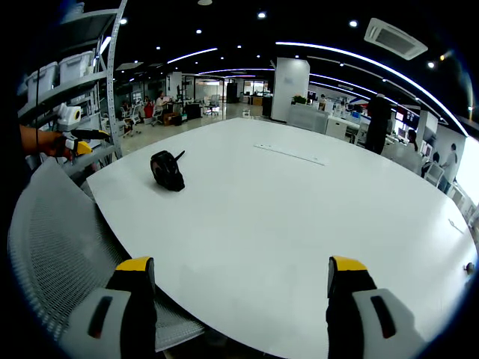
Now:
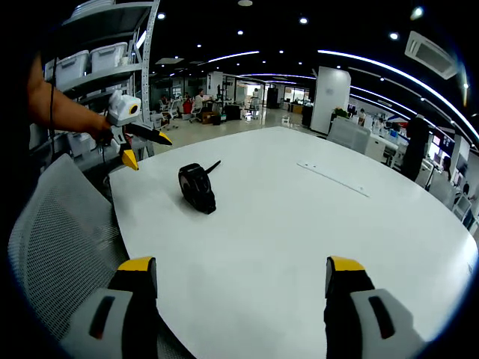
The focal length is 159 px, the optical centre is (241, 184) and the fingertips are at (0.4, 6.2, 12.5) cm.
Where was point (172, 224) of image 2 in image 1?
[147, 206]
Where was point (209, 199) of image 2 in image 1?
[178, 178]
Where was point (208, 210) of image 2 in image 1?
[178, 187]
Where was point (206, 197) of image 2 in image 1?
[175, 177]
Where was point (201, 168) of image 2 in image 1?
[169, 153]
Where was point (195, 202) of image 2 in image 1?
[167, 182]
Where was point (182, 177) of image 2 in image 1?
[153, 163]
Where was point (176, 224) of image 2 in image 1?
[151, 206]
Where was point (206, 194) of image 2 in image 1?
[175, 174]
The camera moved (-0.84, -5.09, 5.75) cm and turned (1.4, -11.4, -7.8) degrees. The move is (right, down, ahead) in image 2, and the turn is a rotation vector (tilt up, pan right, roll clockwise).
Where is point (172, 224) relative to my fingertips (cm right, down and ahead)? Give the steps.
In image 1: (147, 206)
Lens distortion: too large to triangulate
Depth by eye: about 29.0 cm
Right of the camera: about -13.8 cm
Down from the camera: about 7.9 cm
Offset = (right, down, depth) - fingertips = (-13.8, 7.9, 29.0) - (0.4, 6.2, 12.5) = (-14.2, 1.7, 16.5) cm
If I closed now, would that point be between the fingertips? no
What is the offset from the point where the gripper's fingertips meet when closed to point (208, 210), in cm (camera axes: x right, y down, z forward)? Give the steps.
In image 1: (178, 187)
Lens distortion: small
Without the rotation = (178, 187) rotated by (-1.4, 11.4, 7.8) degrees = (212, 185)
Shift in y = 185 - 210 = -25 px
Pixels from centre = 185 - 184 = 1 px
Depth = (focal length * move down - pixels from centre * move ahead) / shift = (159 * (-5.09) - 1 * 5.75) / (-25) = (-809.31 - 5.75) / (-25) = -815.06 / (-25) = 32.6 cm
Right of the camera = (x - centre x) * depth / focal length = (208 - 241) * 32.6 / 159 = -6.8 cm
Down from the camera = (y - centre y) * depth / focal length = (210 - 184) * 32.6 / 159 = 5.3 cm
Offset = (right, down, depth) - fingertips = (-6.8, 5.3, 32.6) - (0.4, 6.2, 12.5) = (-7.2, -0.9, 20.1) cm
If I closed now, would that point be between the fingertips? no
